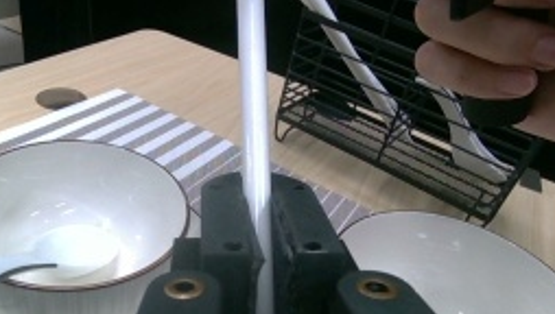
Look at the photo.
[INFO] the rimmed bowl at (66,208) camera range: 26.0 centimetres
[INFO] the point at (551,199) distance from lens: 50.7 centimetres
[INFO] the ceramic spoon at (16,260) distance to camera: 18.3 centimetres
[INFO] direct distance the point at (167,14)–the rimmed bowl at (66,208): 121.3 centimetres
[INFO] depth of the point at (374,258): 24.2 centimetres
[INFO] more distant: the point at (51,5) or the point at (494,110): The point at (51,5)
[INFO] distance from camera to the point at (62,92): 45.7 centimetres
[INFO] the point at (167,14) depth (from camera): 137.0 centimetres
